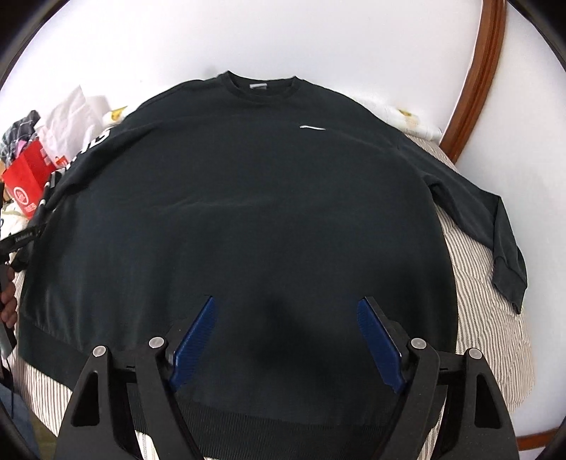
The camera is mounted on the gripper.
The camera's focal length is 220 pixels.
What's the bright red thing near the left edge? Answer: It looks like a red bag or box with some white on it.
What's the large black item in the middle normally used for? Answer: It's worn on the upper body as clothing.
Is the black sweatshirt at [248, 195] more distant from the camera than 41 centimetres? Answer: nope
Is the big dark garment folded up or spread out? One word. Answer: Spread
I'm trying to tell which is farther from the camera, the surface at [340, 111] or the surface at [337, 294]. Answer: the surface at [340, 111]
What's the camera depth reading for the surface at [165, 78]? Answer: 36.1 centimetres
